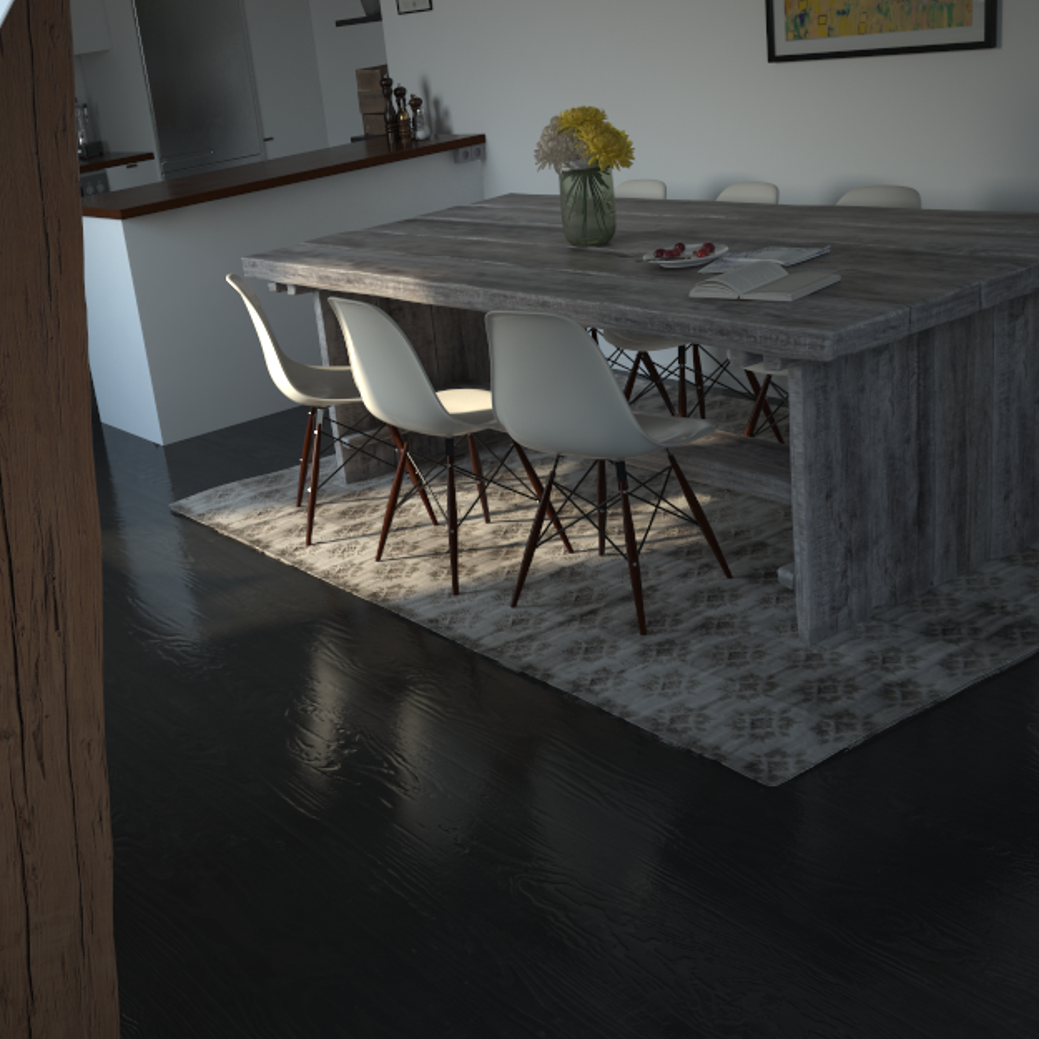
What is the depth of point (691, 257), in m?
3.61
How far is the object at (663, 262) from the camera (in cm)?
359.3
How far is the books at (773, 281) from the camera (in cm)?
321.5
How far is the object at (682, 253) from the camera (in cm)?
363.7
